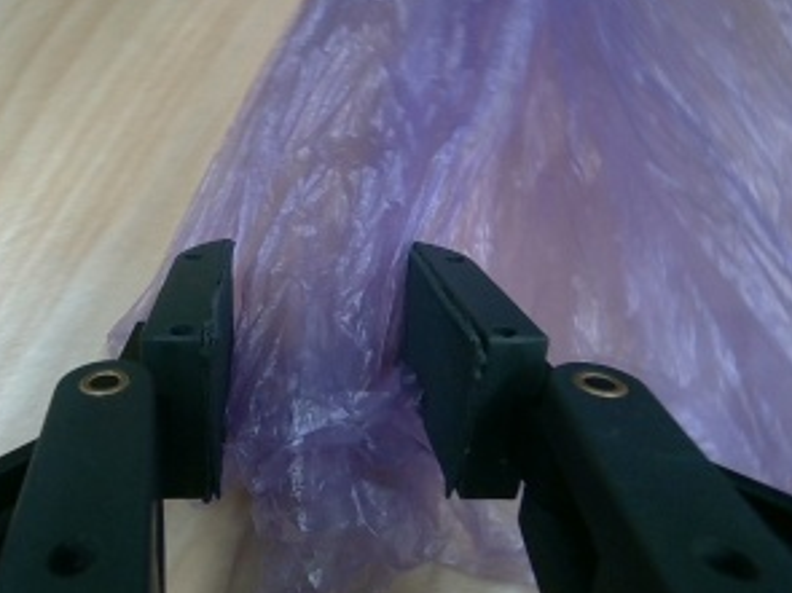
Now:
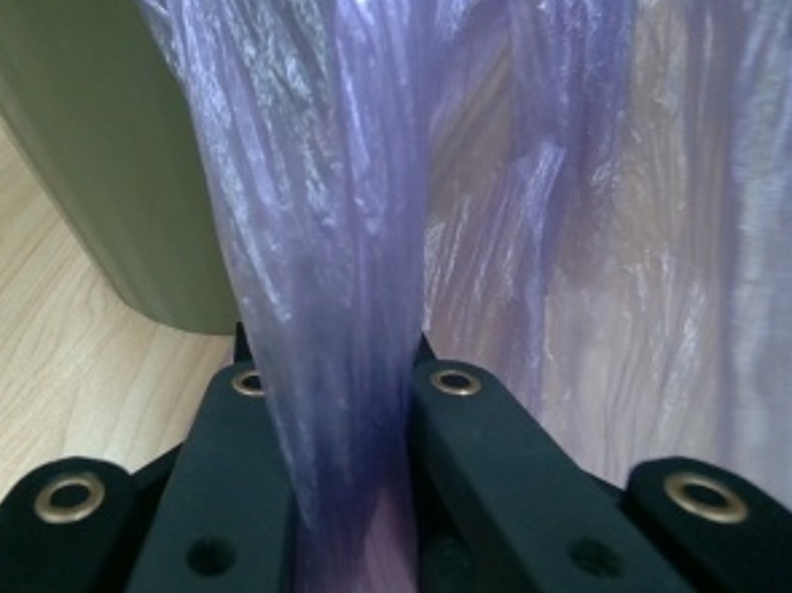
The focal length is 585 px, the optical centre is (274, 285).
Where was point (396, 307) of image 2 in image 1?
moved
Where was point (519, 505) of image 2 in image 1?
on the gripper
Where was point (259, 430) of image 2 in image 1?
on the gripper
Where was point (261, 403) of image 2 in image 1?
on the gripper
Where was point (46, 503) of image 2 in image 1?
on the gripper
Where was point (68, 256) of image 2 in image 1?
out of view
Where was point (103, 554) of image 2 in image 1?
on the gripper
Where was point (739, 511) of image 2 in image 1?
on the gripper
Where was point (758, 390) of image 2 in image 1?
out of view
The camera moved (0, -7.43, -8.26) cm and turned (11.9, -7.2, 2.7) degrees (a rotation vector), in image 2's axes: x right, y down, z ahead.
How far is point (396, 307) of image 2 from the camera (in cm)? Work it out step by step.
Match in image 1: it moved, so can't triangulate
Depth by eye ≈ 8.9 cm
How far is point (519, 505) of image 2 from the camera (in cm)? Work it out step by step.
Match in image 1: it moves with the camera, so can't triangulate
Depth by eye ≈ 5.6 cm
